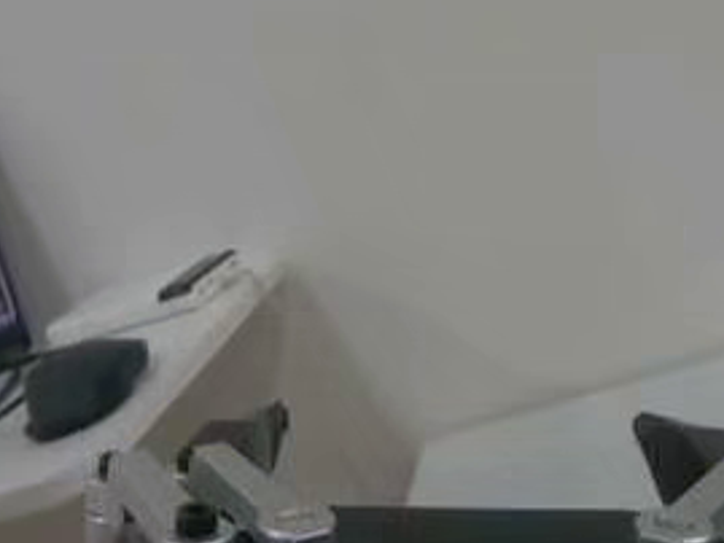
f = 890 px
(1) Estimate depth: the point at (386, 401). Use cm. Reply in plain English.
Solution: The point at (386, 401) has a depth from the camera of 82.4 cm.
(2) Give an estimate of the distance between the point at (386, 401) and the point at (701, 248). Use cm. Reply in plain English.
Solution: Measured in 3D, the distance from the point at (386, 401) to the point at (701, 248) is 31.2 cm.
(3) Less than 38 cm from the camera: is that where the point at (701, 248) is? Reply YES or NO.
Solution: NO
